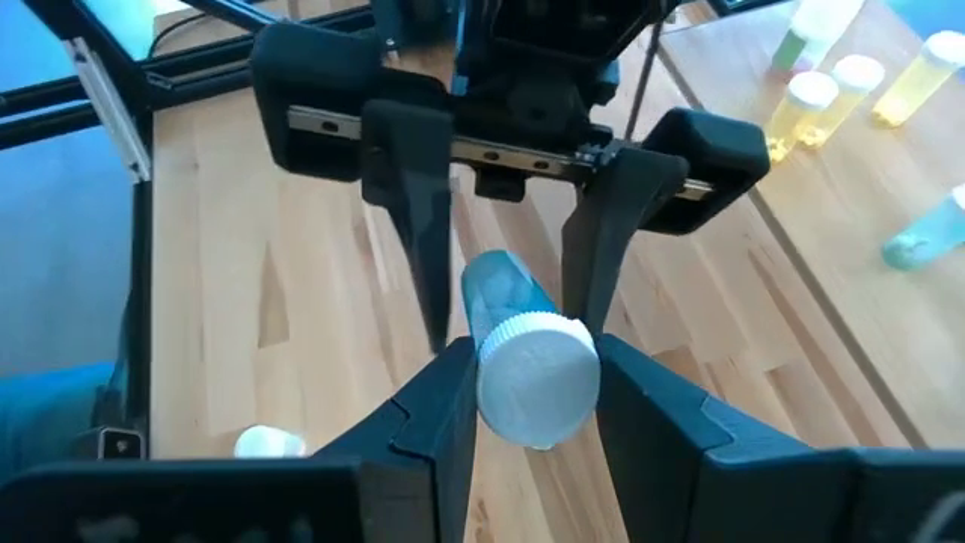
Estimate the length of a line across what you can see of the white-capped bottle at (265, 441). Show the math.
Physical size ~ 5.7 cm
Opposite edges: (235, 441), (303, 441)
Apparent size = 303 - 235 = 68 px
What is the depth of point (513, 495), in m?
0.40
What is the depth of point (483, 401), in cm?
9.4
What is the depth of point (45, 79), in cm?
61.7
